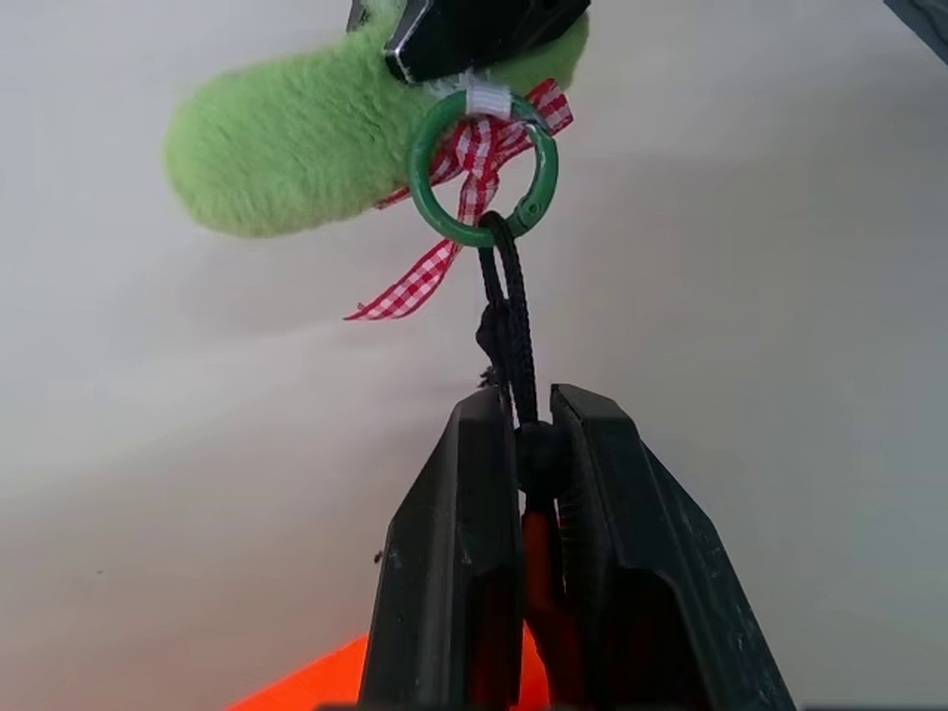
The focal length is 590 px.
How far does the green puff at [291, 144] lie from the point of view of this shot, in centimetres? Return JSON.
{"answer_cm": 10.3}
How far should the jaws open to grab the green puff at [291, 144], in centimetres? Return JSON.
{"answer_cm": 3.0}
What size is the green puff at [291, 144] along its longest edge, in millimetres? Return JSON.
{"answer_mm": 48}
